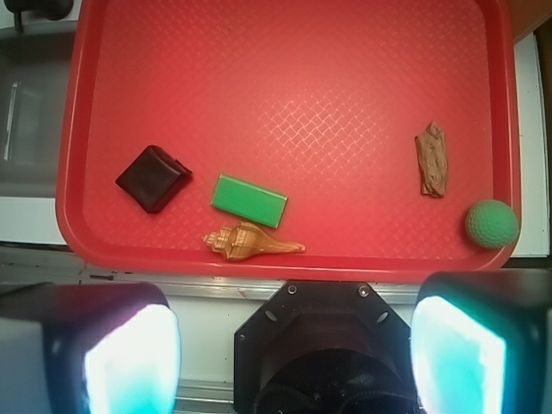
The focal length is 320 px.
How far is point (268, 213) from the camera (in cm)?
27.8
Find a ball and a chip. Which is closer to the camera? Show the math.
Ball: pixel (491, 223), depth ~ 26.4 cm
Chip: pixel (433, 161), depth ~ 29.2 cm
Depths: 26.4 < 29.2
Closer to the camera: ball
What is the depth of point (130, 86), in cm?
30.1
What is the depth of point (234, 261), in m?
0.279
